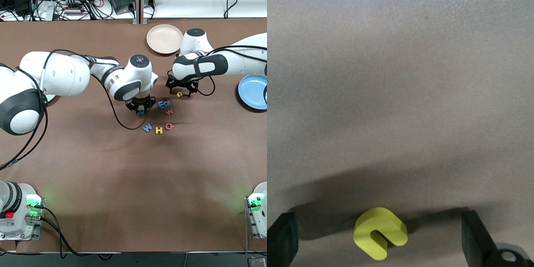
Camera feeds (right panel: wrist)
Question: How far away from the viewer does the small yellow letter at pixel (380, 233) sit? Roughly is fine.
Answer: Its depth is about 15 cm.

